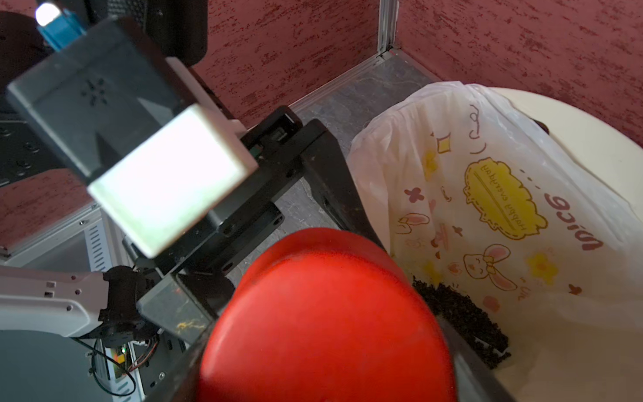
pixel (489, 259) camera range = 0.39 meters
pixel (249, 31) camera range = 0.58 meters
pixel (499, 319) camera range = 0.42 meters
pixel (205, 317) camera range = 0.13 meters
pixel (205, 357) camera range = 0.07 meters
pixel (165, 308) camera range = 0.13 meters
